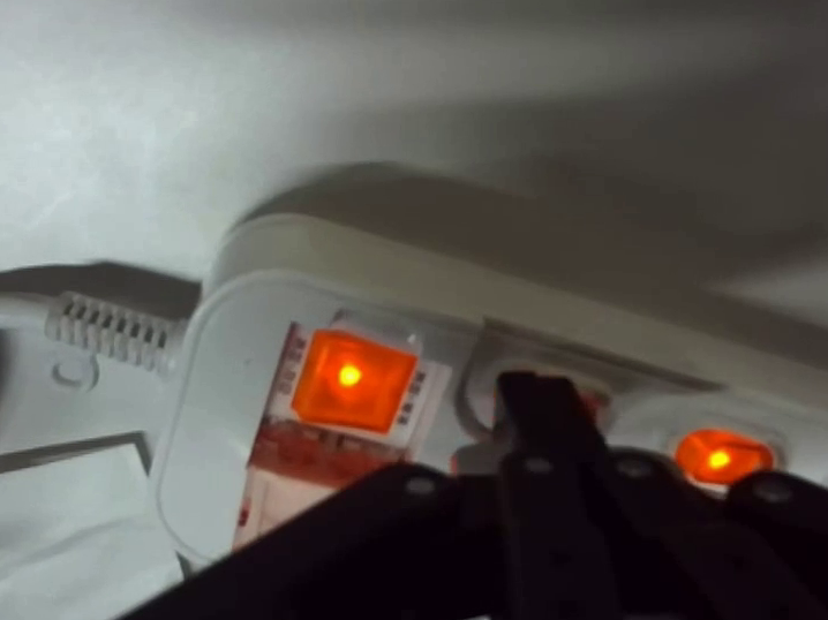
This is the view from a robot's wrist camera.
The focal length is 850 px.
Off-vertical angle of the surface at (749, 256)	90 deg
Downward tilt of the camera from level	65 deg
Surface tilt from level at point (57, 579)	4 deg
